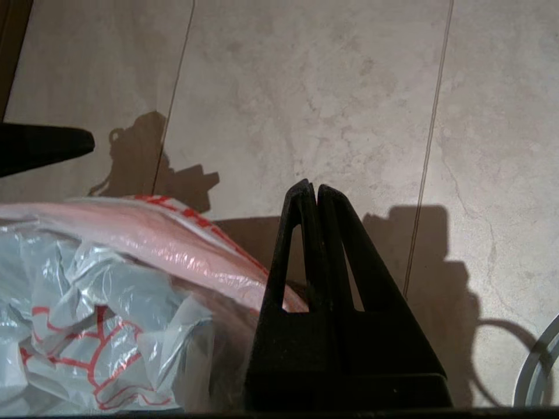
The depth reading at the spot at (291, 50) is 414 millimetres.
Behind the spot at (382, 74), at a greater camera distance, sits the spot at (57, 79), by 199 millimetres.
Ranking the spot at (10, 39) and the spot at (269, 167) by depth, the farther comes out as the spot at (10, 39).
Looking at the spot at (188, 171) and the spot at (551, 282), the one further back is the spot at (188, 171).
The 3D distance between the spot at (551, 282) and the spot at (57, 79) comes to 668 millimetres.
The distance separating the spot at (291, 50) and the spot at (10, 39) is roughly 465 millimetres.
